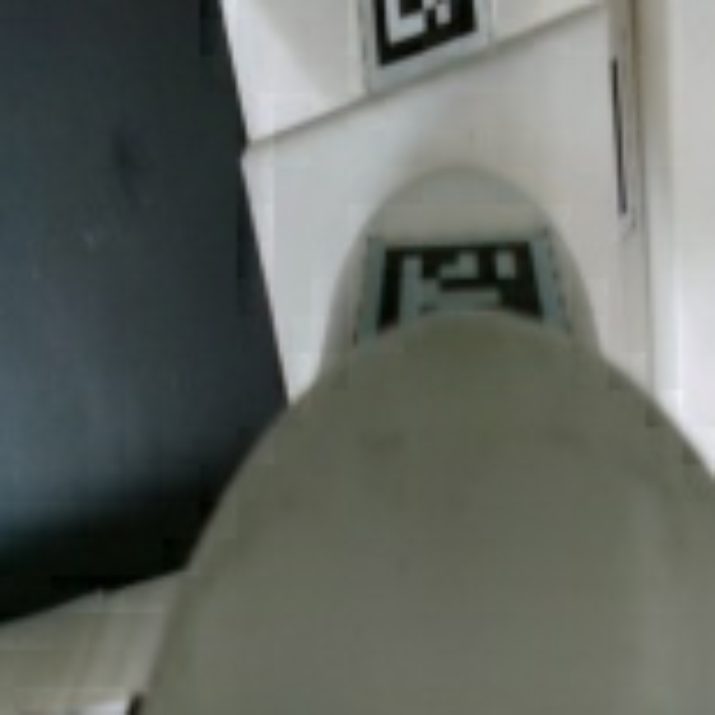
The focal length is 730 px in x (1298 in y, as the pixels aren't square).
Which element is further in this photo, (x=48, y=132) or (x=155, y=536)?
(x=155, y=536)

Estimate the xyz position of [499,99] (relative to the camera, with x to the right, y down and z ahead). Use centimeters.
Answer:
(2.1, -2.2, 10.8)

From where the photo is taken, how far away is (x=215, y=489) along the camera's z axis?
203 millimetres

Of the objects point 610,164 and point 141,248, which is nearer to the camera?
point 610,164

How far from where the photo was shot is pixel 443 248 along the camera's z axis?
100 mm

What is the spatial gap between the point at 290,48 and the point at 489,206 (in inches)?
2.49

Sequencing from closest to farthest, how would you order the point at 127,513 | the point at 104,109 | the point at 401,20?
1. the point at 401,20
2. the point at 104,109
3. the point at 127,513

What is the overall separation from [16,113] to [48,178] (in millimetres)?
11

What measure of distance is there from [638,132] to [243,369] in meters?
0.103

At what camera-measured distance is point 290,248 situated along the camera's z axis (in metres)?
0.116

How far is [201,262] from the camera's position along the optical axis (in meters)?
0.189

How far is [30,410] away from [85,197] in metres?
0.039

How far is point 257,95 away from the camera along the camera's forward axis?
0.530 feet

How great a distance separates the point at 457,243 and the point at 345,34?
60 millimetres

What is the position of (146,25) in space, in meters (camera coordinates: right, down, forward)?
(-0.048, -0.043, 0.176)

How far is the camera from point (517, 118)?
0.108 meters

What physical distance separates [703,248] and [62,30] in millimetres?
145

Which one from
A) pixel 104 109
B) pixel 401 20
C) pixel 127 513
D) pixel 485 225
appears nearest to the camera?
pixel 485 225

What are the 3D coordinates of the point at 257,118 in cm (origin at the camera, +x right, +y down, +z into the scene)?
(-2.2, -2.9, 16.4)

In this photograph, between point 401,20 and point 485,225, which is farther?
point 401,20

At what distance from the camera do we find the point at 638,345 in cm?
16.9

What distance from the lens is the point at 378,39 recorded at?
0.149 meters

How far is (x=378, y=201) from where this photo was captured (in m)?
0.113
